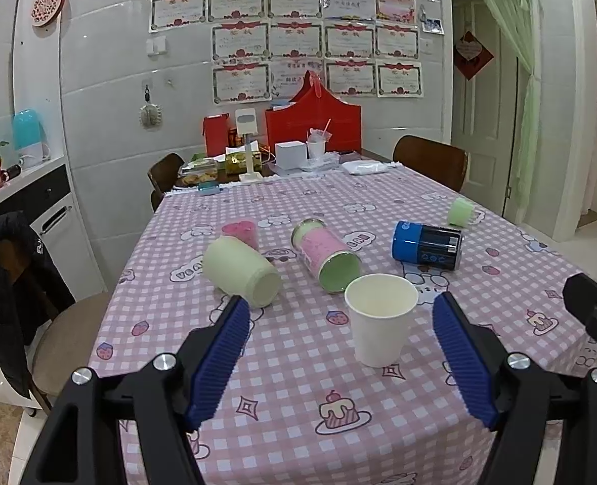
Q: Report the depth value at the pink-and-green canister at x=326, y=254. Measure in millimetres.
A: 425 mm.
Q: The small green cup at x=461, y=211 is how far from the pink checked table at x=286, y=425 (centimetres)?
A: 51.5 cm.
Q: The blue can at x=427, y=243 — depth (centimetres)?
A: 45.1 cm.
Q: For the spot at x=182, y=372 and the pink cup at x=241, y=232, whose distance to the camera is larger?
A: The pink cup at x=241, y=232.
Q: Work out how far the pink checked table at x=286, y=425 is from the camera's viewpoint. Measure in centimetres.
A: 26.2 cm.
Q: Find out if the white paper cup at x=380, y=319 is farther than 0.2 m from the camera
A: Yep.
